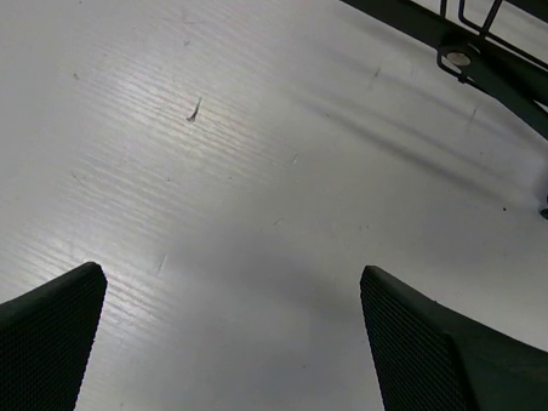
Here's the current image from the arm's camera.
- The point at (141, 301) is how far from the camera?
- 27.2 centimeters
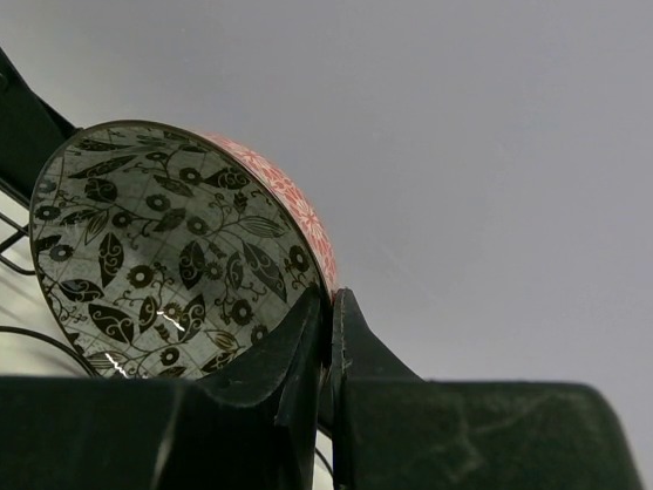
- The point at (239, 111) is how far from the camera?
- 25.6 centimeters
